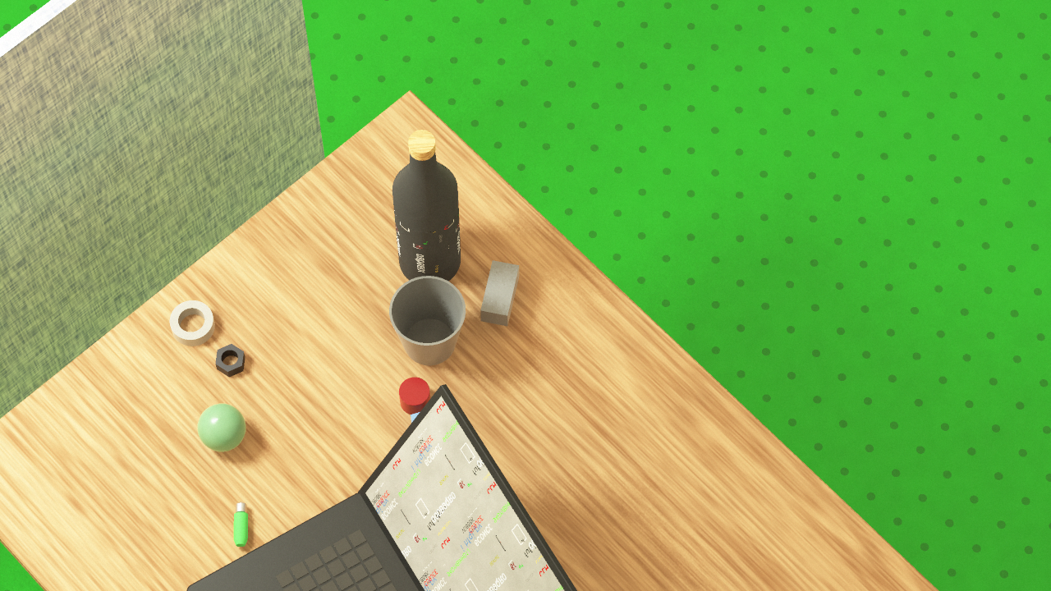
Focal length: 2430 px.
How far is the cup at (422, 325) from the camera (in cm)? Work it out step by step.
Physical size ~ 10.0 cm
Edges: (411, 358), (438, 278)
Size in the image = sqrt((438 - 411)**2 + (358 - 278)**2) = 84 px
Distance from the camera = focal length * physical size / size in the image = 2430 * 10.0 / 84 = 289.3 cm
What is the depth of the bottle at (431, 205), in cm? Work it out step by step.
Physical size ~ 7.6 cm
Edges: (393, 207), (458, 204)
Size in the image = sqrt((458 - 393)**2 + (207 - 204)**2) = 65 px
Distance from the camera = focal length * physical size / size in the image = 2430 * 7.6 / 65 = 284.1 cm
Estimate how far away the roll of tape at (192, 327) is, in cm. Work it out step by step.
Physical size ~ 5.6 cm
Edges: (186, 302), (197, 345)
Size in the image = sqrt((197 - 186)**2 + (345 - 302)**2) = 44 px
Distance from the camera = focal length * physical size / size in the image = 2430 * 5.6 / 44 = 309.3 cm
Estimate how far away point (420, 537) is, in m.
2.771
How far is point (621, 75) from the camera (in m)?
3.881
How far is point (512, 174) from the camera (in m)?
3.804
